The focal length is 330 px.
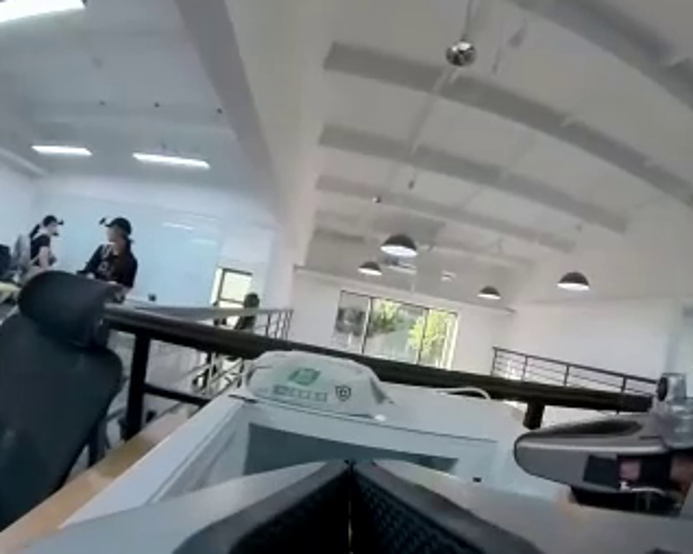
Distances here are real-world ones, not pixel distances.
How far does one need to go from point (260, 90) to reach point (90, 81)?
3875 millimetres

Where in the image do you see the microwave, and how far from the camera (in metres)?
[367,422], 0.385 metres

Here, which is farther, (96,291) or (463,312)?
(463,312)

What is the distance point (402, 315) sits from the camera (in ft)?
19.490

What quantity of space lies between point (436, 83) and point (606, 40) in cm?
173.1

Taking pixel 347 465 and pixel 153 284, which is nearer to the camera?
pixel 347 465

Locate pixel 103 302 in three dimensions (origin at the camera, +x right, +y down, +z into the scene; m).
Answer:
(-0.543, 0.050, 0.643)

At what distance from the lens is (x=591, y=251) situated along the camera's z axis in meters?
5.351

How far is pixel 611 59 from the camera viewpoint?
2282mm

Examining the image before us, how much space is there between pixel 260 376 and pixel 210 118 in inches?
203.01

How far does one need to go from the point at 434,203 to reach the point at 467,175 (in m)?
1.014

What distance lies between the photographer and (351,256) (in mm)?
6361

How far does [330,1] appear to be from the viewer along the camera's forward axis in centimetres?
252.5

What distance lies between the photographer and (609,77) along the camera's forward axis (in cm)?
248.4

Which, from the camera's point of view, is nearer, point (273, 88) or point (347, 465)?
point (347, 465)

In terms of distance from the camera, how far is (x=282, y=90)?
89.07 inches

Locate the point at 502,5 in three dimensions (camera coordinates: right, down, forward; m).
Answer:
(1.253, -2.239, 2.148)

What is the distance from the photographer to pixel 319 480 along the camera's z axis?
90mm
